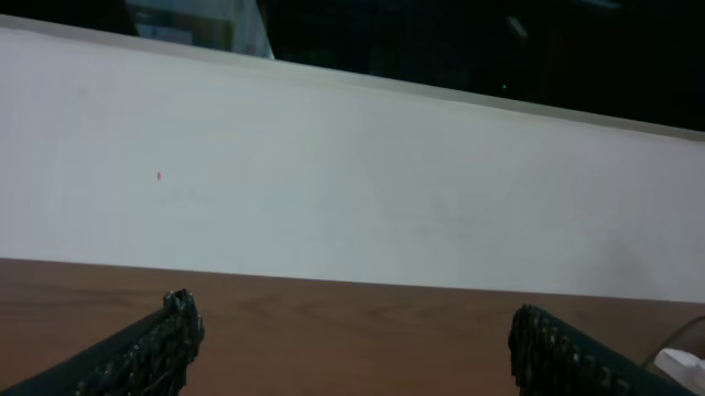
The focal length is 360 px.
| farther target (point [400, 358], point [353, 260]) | point [353, 260] |
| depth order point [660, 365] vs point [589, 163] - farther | point [589, 163] |
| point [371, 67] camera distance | 0.63 m |
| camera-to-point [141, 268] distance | 0.62 m |
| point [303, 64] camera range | 0.61 m |
